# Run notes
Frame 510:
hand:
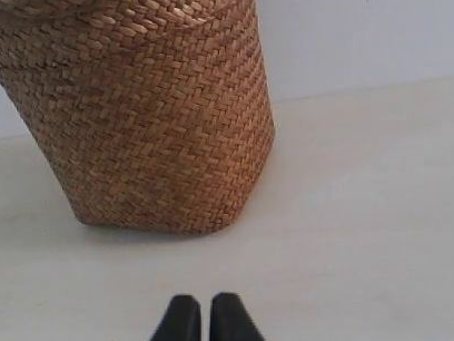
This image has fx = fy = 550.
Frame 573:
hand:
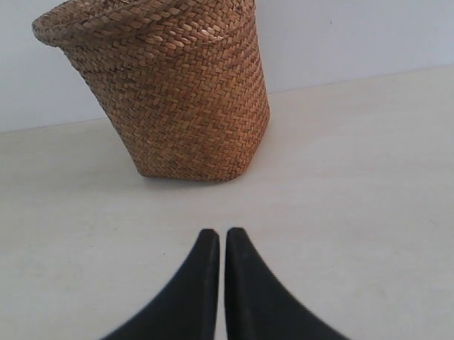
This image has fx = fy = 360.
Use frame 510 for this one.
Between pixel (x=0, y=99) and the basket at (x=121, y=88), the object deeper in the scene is pixel (x=0, y=99).
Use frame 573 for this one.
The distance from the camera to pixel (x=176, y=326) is 66mm.
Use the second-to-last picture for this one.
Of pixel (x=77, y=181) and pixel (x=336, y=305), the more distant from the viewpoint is pixel (x=77, y=181).
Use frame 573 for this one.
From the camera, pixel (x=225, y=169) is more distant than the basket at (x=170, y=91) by 77mm.
